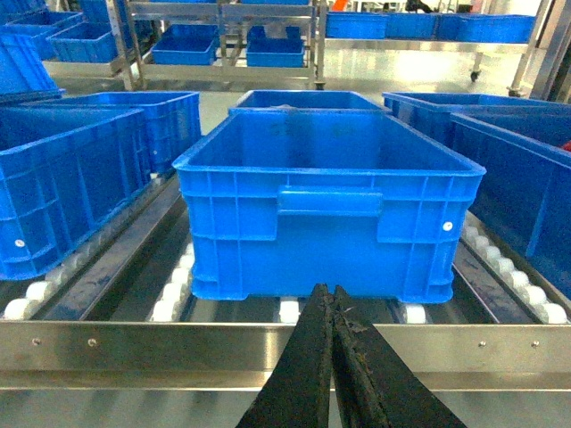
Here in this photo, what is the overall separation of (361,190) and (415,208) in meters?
0.06

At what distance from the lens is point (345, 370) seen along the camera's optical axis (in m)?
0.08

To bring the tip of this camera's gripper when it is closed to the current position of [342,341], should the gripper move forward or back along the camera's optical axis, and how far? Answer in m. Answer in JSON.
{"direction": "back", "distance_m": 0.021}

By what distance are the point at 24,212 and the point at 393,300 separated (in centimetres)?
46.4

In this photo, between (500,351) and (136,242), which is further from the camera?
(136,242)

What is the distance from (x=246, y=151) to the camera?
2.514 ft

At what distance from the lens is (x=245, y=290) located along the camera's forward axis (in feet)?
1.38

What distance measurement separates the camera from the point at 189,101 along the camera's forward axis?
3.441 feet

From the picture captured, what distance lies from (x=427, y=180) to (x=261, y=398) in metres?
0.33

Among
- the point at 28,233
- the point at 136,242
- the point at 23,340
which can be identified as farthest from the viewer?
the point at 136,242

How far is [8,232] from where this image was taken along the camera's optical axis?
0.43 metres

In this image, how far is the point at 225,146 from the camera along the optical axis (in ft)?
1.92

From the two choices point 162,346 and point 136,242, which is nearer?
point 162,346

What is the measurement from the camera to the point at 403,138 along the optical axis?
0.62 m

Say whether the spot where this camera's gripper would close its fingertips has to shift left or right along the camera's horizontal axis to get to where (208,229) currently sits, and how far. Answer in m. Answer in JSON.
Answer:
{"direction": "left", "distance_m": 0.099}

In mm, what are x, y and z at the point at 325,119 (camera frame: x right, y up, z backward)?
(70, 214, -746)

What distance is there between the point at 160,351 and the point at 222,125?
14.74 inches

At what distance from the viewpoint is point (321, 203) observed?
0.36 meters

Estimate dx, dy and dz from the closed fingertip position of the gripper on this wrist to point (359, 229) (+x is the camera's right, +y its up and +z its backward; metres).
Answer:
(0.064, 0.014, -0.284)

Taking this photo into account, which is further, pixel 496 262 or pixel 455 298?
pixel 496 262

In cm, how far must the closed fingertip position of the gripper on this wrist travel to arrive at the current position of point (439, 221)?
31.2

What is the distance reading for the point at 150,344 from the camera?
1.201 feet

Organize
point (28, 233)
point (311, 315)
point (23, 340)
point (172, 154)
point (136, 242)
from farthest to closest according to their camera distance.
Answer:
point (172, 154) > point (136, 242) > point (28, 233) > point (23, 340) > point (311, 315)

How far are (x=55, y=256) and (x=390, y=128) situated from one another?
60.7 centimetres

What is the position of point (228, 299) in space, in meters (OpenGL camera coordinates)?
(-0.072, -0.090, -0.412)

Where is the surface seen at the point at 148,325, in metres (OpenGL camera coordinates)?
(-0.143, -0.104, -0.356)

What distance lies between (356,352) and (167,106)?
2.944 ft
